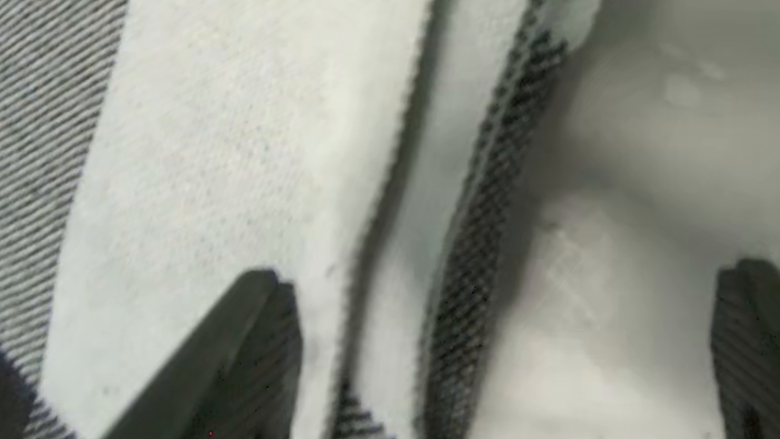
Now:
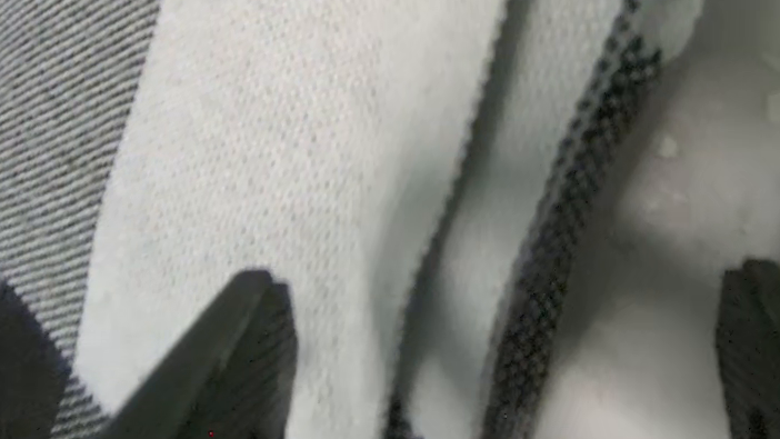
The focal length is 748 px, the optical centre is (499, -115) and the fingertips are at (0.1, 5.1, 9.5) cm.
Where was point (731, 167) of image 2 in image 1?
[634, 142]
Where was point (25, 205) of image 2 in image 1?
out of view
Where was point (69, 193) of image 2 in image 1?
[33, 222]
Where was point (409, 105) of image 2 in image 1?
[351, 106]
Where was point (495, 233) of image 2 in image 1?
[427, 215]
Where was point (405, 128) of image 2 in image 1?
[347, 128]
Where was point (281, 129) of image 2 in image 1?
[237, 141]
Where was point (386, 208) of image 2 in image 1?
[332, 203]
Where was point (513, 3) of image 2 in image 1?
[436, 6]
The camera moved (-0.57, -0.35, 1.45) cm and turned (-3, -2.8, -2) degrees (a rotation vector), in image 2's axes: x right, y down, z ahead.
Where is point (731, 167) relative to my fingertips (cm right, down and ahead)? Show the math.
Same point in image 1: (634, 142)
Lens distortion: small
Without the rotation = (634, 142) rotated by (3, 2.8, 2) degrees = (661, 106)
Shift in x = 661 − 731 = -70 px
Pixels from centre = 661 − 499 = 162 px
Depth = (focal length × move right − pixels from centre × move ahead) / shift = (748 × (-0.57) − 162 × 1.45) / (-70) = (-426.36 − 234.9) / (-70) = -661.26 / (-70) = 9.4 cm
Right of the camera ≈ 2.9 cm
Down from the camera ≈ 3.3 cm
From the fingertips = (right, down, depth) − fingertips = (2.9, 3.3, 9.4) − (0.1, 5.1, 9.5) = (2.8, -1.8, -0.1) cm
Is that point where the fingertips would close? maybe
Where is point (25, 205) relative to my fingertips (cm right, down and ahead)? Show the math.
Same point in image 1: out of view, so can't triangulate
Depth ≈ 16.9 cm
Right of the camera ≈ -10.7 cm
Down from the camera ≈ 6.7 cm
From the fingertips = (right, down, depth) − fingertips = (-10.7, 6.7, 16.9) − (0.1, 5.1, 9.5) = (-10.8, 1.6, 7.4) cm
Is that point where the fingertips would close? no
